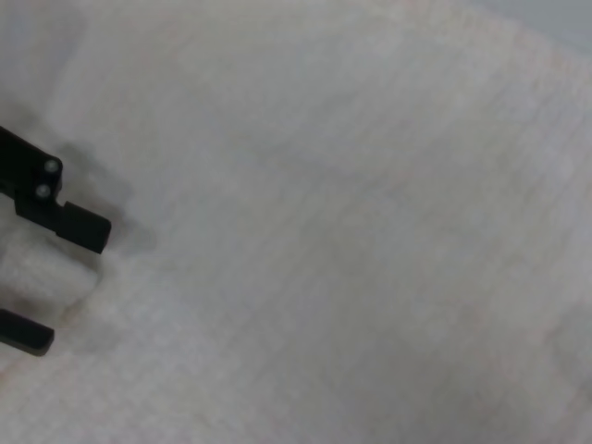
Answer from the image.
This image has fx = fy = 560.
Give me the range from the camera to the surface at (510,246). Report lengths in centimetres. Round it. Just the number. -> 22
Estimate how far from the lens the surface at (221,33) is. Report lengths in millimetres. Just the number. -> 274
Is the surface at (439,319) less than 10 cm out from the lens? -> no
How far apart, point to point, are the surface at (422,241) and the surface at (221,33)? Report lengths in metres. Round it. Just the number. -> 0.14
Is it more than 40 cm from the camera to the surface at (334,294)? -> no
